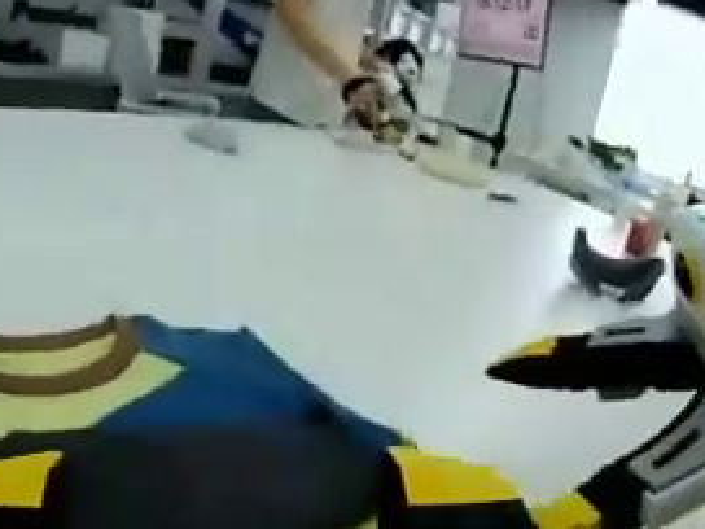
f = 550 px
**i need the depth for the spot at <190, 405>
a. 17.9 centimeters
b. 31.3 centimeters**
b

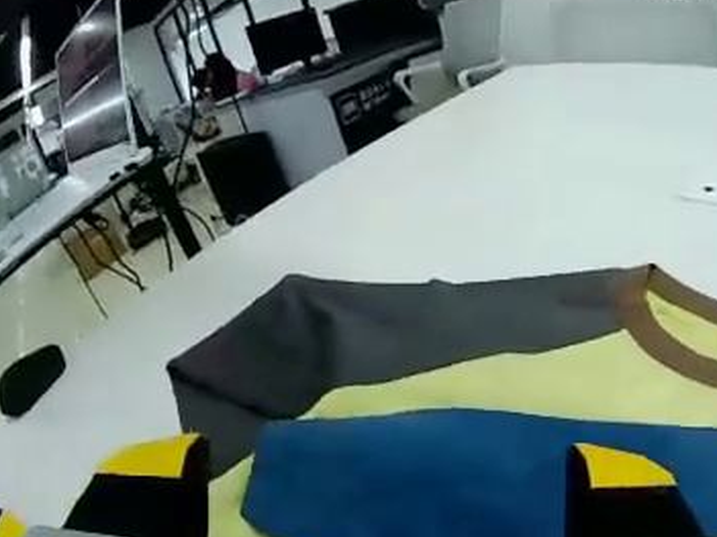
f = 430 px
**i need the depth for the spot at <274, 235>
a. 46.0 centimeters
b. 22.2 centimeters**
a

